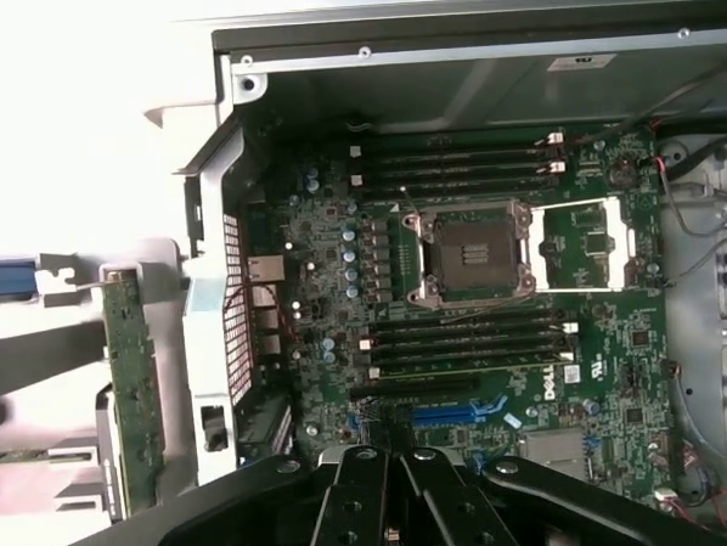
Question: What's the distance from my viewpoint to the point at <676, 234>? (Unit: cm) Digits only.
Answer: 37.0

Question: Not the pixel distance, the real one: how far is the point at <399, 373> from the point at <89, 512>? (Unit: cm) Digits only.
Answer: 25.0

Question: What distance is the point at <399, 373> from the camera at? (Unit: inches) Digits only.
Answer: 13.6

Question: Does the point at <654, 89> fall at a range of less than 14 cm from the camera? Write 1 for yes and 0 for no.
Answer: 0

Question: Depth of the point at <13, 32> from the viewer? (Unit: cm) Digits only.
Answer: 36.0

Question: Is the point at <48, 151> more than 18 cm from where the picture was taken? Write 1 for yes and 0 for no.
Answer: 1

